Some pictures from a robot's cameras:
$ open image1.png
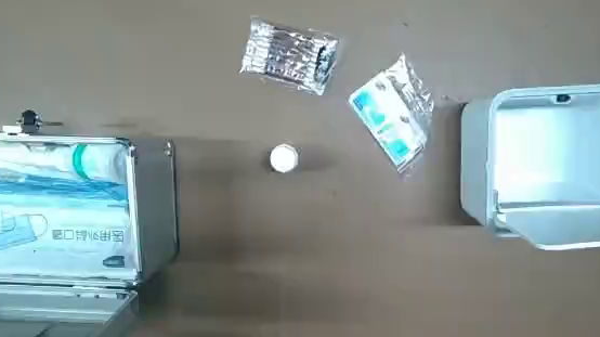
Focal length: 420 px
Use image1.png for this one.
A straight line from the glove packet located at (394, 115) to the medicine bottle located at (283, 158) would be 154 millimetres long.
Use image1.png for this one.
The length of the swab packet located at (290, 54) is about 112 millimetres.
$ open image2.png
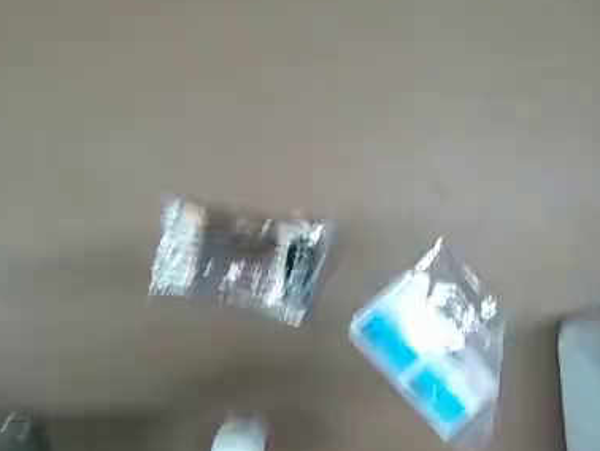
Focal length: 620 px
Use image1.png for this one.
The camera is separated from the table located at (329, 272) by 567 millimetres.
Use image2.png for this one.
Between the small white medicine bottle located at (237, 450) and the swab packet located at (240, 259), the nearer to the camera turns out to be the small white medicine bottle.
